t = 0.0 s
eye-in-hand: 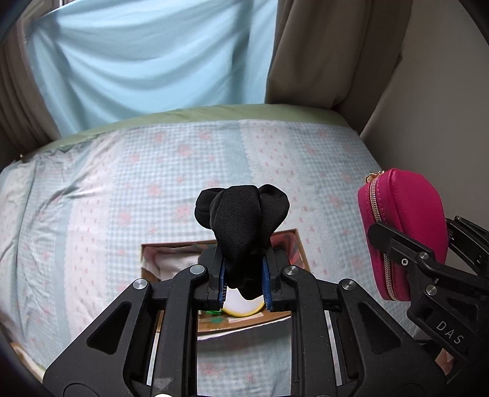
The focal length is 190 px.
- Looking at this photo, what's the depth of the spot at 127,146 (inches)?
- 22.1 inches.
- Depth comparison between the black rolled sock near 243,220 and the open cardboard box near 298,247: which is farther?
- The open cardboard box.
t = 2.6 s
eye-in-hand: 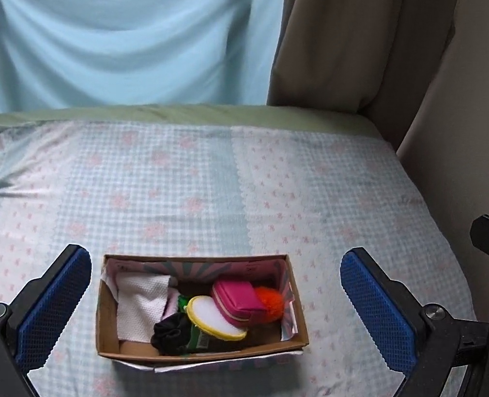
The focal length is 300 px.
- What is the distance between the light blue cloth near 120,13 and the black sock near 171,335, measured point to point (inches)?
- 37.6 inches.
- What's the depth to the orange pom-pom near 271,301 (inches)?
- 19.6 inches.
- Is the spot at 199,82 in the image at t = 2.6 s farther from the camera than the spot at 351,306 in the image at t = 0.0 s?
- Yes.
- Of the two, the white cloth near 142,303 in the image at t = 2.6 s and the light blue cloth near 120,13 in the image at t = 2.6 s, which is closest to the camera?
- The white cloth.
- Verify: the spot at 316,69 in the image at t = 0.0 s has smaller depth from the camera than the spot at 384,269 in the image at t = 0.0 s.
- No.
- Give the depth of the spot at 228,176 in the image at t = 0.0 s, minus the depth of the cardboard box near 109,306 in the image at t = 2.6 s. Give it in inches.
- 4.0 inches.
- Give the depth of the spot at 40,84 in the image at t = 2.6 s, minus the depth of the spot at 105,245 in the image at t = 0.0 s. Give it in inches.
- 21.0 inches.
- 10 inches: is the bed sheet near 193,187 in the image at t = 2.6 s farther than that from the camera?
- Yes.
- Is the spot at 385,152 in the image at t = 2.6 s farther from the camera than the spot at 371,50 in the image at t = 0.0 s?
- Yes.
